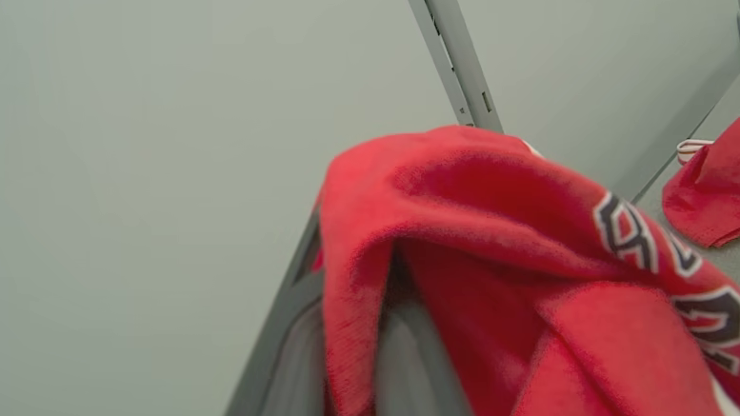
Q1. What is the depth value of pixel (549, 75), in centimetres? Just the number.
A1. 84.0

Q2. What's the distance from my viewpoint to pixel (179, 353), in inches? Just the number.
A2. 22.1

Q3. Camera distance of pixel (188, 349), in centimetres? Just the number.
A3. 56.8

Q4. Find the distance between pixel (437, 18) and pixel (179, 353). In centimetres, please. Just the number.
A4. 60.1

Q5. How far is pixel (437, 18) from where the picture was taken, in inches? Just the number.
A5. 28.1

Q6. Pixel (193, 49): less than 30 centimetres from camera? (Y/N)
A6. N

